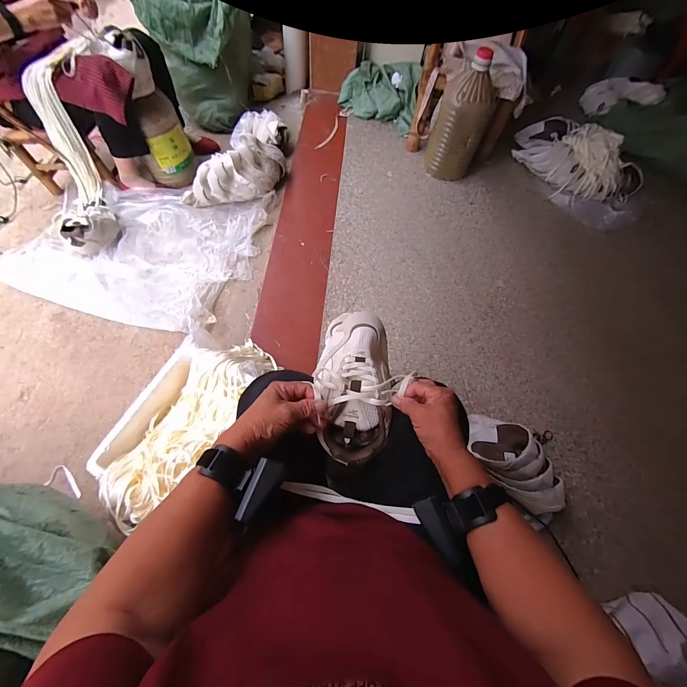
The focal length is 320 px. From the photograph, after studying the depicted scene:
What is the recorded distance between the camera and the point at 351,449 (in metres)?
0.463

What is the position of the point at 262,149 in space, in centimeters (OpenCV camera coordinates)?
(-29.1, -70.8, 119.2)

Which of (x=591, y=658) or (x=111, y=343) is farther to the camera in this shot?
(x=111, y=343)

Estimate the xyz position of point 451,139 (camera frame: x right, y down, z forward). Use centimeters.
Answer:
(42.7, -79.8, 127.2)

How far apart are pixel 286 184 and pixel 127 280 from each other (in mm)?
692

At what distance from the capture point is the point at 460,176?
140.4 centimetres

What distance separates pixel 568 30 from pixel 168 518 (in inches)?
99.54

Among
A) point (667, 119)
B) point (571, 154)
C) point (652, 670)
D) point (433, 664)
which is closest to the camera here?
point (433, 664)

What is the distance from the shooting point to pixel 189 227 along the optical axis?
117.4 centimetres

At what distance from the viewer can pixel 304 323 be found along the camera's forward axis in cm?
103.0

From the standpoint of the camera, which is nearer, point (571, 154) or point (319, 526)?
point (319, 526)

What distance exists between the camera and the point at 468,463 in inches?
14.16

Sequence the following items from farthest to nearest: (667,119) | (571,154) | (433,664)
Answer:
1. (667,119)
2. (571,154)
3. (433,664)

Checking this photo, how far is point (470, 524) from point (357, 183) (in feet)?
4.360

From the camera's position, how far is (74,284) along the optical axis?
1.097 metres

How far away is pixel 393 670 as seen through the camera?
8.12 inches

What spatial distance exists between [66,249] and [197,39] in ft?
3.142

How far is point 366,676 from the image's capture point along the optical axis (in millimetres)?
200

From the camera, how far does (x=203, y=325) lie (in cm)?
100.0

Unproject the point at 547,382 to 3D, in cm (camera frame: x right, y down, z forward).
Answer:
(63.9, 12.4, 99.0)

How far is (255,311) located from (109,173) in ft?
2.764

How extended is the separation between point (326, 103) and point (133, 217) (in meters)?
1.045

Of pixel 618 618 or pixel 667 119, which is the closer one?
pixel 618 618
